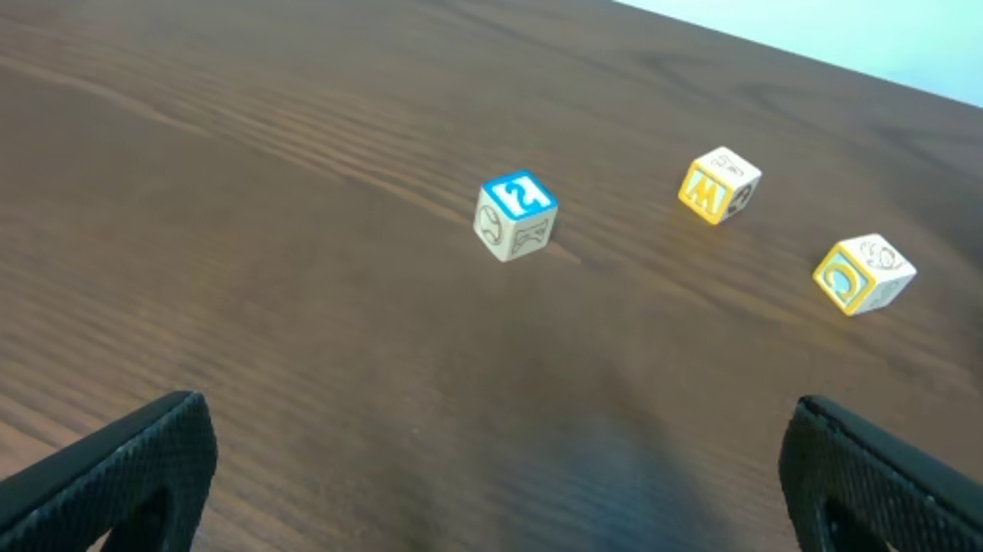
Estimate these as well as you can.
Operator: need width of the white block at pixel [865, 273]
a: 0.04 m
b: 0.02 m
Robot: a
